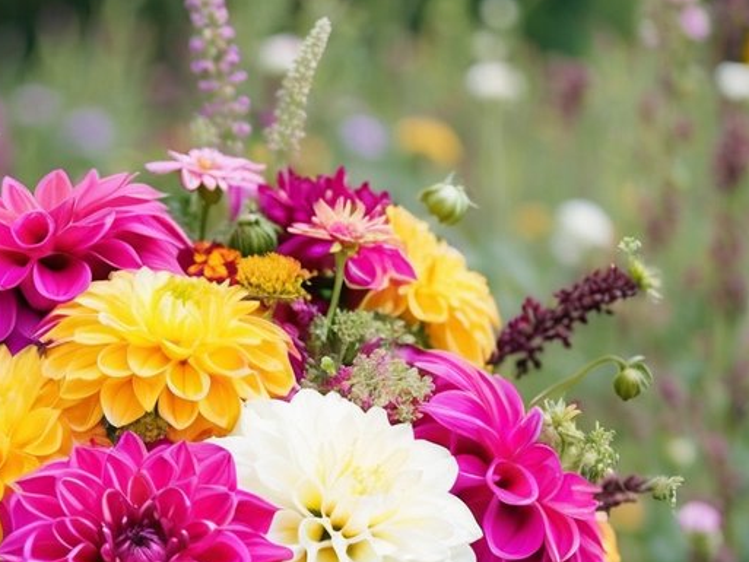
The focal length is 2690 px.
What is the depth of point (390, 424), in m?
1.065
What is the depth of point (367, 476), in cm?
102.6
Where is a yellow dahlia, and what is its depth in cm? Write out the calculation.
Position in the image: (167, 351)
Opposite edges: (45, 339), (289, 365)
Size in the image = √((289 - 45)² + (365 - 339)²) = 245 px
True size ≈ 9.5 cm
Distance from the camera = focal length × true size / size in the image = 2690 × 9.5 / 245 = 104.3 cm
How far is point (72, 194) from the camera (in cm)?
110.4
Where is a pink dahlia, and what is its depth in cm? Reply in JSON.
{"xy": [34, 251], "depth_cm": 108.7}
